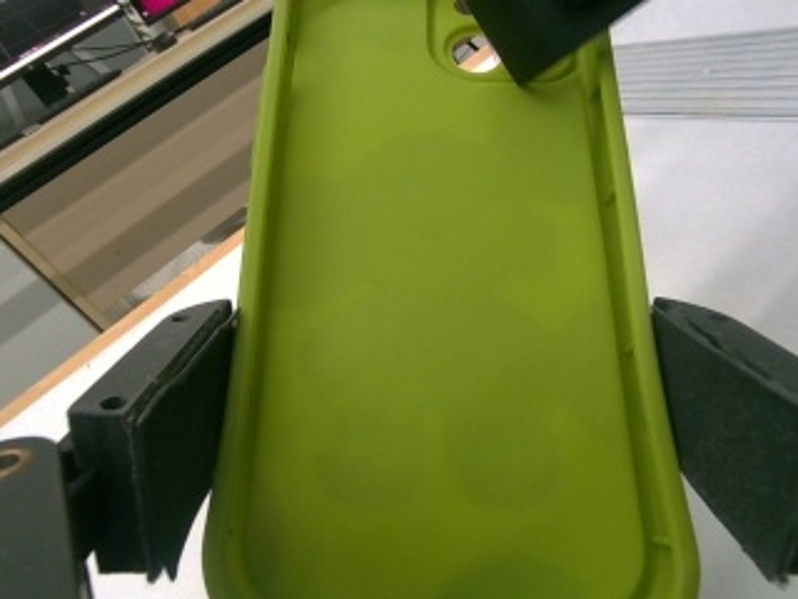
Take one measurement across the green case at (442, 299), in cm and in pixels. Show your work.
Physical size ≈ 6.7 cm
Endpoints: (240, 299), (647, 299)
Size in pixels = 647 − 240 = 407 px
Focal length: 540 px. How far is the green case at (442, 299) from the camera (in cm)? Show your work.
Depth = focal length × physical size ÷ size in pixels = 540 × 6.7 ÷ 407 = 8.9 cm
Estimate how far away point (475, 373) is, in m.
0.09
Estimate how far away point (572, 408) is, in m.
0.09
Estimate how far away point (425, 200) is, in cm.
10.1
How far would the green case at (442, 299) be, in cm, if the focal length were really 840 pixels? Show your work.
Depth = focal length × physical size ÷ size in pixels = 840 × 6.7 ÷ 407 = 13.8 cm
